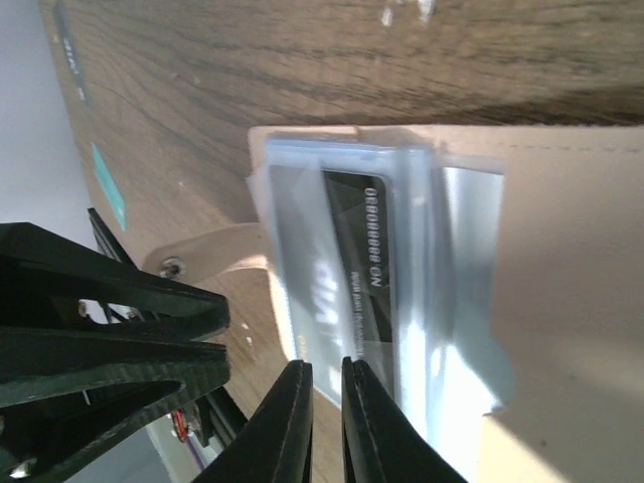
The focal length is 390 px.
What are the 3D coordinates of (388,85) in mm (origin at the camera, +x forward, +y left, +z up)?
(96, -17, 39)

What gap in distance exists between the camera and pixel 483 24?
0.075 metres

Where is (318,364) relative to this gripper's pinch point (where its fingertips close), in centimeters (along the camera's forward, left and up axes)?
(5.4, 0.2, -1.2)

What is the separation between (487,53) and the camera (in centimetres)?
7.6

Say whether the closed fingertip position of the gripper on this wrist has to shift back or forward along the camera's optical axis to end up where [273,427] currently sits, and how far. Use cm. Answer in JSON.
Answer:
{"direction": "back", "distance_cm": 3.3}

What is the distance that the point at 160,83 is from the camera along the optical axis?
0.697 feet

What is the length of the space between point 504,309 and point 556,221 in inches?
0.88

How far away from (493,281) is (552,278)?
1.2 centimetres

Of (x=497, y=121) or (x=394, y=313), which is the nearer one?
(x=497, y=121)

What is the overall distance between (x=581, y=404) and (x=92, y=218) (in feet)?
2.121

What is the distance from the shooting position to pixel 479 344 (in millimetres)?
91

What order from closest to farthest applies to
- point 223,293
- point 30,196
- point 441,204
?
point 441,204
point 223,293
point 30,196

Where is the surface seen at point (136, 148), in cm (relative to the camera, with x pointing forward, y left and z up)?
(28.7, 13.5, 6.8)

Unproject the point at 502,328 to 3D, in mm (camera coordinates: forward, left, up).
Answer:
(86, -40, -19)

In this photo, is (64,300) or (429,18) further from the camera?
(64,300)

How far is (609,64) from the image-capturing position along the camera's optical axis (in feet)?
0.204

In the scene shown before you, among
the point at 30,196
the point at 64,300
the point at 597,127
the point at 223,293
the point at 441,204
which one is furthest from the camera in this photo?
the point at 30,196

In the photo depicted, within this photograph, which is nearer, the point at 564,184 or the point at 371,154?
the point at 564,184

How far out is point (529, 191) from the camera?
0.247 feet

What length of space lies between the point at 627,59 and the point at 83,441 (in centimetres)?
16.6

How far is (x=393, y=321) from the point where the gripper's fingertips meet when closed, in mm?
26

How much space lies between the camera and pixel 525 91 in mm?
73

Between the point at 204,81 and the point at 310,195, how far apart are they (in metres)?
0.090

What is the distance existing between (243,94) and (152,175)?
0.154 meters

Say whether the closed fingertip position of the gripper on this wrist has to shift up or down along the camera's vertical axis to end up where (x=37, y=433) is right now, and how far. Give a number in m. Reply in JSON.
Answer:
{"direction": "down", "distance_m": 0.026}

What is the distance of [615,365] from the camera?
0.072 metres

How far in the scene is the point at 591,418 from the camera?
7.7 centimetres
